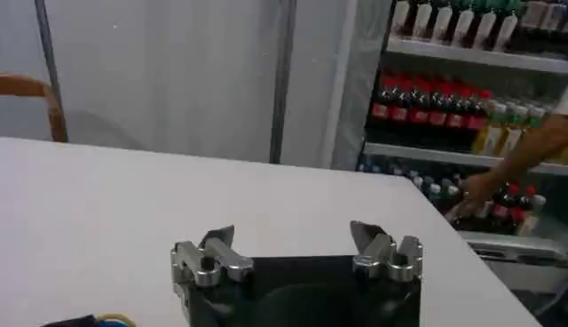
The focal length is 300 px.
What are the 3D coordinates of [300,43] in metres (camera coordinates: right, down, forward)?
(0.067, -0.642, 1.508)

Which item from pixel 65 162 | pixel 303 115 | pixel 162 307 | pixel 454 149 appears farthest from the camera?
pixel 303 115

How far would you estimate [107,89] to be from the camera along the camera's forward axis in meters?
1.59

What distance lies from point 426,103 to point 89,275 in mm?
1061

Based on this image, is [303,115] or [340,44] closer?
[340,44]

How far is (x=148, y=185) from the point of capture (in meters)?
0.52

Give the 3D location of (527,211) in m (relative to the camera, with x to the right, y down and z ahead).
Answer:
(0.976, 0.174, 1.181)

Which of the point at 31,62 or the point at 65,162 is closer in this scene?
the point at 65,162

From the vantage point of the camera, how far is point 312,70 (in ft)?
5.12

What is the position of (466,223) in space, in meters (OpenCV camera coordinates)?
(0.747, 0.226, 1.216)

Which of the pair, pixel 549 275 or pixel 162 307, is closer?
pixel 162 307

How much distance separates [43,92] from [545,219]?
7.255 feet

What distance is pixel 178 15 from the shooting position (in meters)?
1.46

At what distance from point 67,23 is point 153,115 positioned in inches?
22.84

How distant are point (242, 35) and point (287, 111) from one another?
0.45 meters

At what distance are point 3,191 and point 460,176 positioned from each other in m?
1.45

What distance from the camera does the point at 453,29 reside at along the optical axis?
973mm

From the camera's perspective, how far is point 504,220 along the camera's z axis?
47.57 inches

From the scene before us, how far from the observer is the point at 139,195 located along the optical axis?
0.48 meters

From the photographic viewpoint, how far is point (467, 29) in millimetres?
961

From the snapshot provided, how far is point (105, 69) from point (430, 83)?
5.202 feet

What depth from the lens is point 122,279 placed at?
0.33m

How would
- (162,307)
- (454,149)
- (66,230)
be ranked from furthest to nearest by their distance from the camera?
(454,149) → (66,230) → (162,307)
